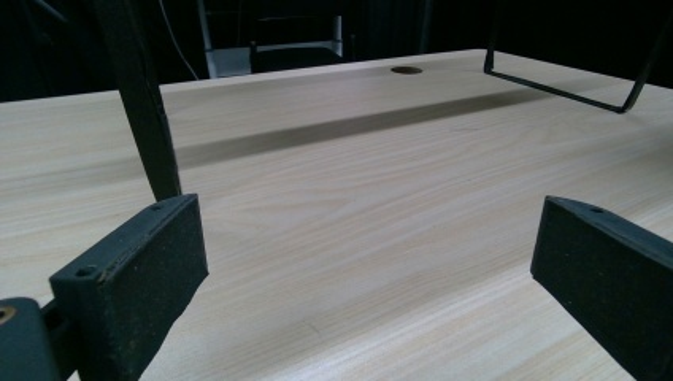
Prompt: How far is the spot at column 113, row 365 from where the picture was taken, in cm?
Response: 6.5 centimetres

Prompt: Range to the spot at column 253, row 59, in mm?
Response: 1459 millimetres

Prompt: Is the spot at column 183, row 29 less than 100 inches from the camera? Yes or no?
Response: yes

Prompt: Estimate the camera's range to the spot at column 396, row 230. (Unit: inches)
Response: 8.1 inches

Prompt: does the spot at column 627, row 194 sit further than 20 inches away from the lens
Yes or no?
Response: no

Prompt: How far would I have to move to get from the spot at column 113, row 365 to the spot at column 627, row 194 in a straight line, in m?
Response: 0.304 metres

